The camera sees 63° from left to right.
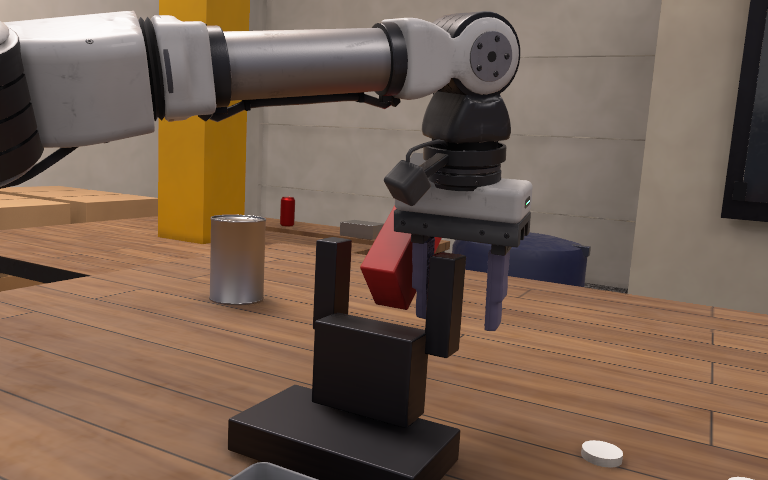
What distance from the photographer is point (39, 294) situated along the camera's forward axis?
103.4cm

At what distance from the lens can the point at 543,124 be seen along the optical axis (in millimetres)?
5778

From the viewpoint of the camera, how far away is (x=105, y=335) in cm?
84.6

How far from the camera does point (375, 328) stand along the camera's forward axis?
1.861 feet

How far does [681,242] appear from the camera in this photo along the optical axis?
3.570 meters

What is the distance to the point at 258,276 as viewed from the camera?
1.055m

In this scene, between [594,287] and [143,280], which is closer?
[143,280]

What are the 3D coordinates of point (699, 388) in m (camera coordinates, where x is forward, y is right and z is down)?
(0.776, 0.390, 0.183)

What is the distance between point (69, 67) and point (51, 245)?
2.306 meters

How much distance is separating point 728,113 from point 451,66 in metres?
3.483

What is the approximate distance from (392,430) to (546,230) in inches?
217.98

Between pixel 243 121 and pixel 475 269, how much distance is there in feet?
3.894

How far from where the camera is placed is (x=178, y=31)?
39.4 centimetres

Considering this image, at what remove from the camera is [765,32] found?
3.177m

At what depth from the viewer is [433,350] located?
561 mm

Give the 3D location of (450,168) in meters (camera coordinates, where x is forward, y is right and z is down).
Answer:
(0.511, 0.054, -0.058)

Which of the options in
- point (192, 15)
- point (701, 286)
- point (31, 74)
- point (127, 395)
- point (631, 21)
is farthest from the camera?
point (631, 21)

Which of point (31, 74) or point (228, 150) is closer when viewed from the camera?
point (31, 74)

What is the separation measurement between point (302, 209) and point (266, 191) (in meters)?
0.541

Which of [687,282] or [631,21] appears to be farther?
[631,21]

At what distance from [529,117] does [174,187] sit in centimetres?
399.4

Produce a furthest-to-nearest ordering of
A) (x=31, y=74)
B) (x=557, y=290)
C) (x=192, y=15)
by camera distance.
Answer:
(x=192, y=15), (x=557, y=290), (x=31, y=74)

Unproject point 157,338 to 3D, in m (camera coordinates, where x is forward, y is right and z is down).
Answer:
(0.846, -0.305, 0.133)
